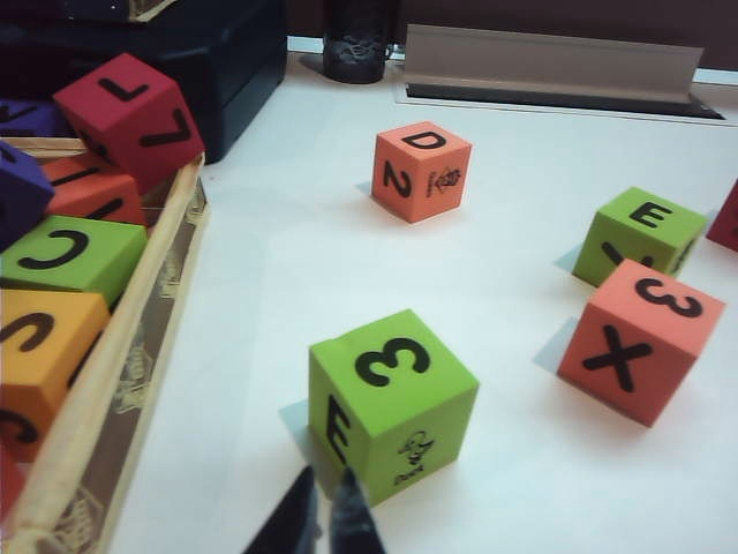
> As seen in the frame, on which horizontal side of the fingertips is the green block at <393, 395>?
right
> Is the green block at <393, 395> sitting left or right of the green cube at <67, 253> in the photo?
right
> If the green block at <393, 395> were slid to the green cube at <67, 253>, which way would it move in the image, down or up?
up
